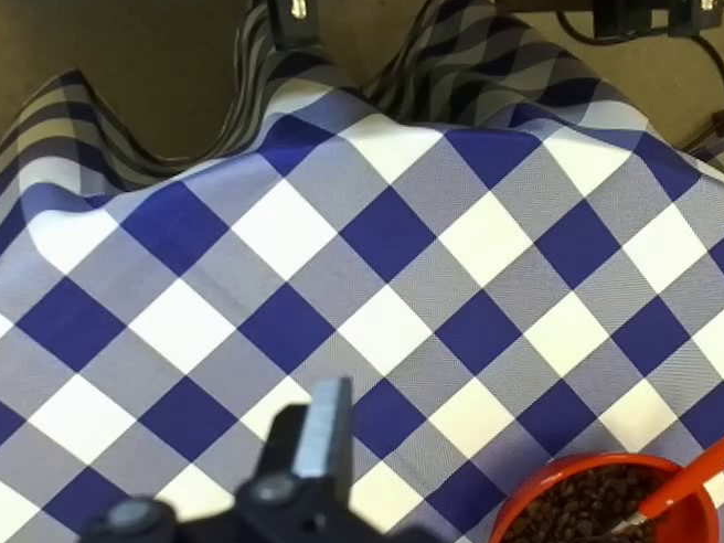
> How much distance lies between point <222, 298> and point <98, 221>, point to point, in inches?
Approximately 3 in.
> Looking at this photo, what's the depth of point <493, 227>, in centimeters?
Roughly 48 cm from the viewpoint.
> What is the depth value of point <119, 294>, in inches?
That's 18 in.
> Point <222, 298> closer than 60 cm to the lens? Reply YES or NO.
YES
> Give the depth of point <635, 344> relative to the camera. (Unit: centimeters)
52 cm from the camera.
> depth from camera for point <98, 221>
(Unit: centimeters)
I'd estimate 46 cm.
